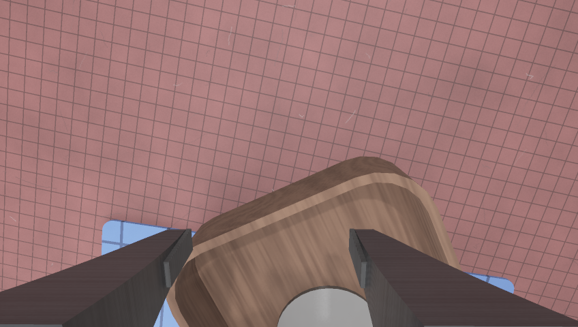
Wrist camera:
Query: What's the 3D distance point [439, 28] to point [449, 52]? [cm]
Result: approx 1.8cm
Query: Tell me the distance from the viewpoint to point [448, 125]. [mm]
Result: 251mm.
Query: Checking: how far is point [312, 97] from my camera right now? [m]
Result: Somewhere near 0.249m.
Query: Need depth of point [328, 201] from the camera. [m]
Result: Its depth is about 0.261m.
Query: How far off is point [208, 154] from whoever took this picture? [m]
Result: 0.261m.
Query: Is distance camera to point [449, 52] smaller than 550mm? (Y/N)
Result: Y.
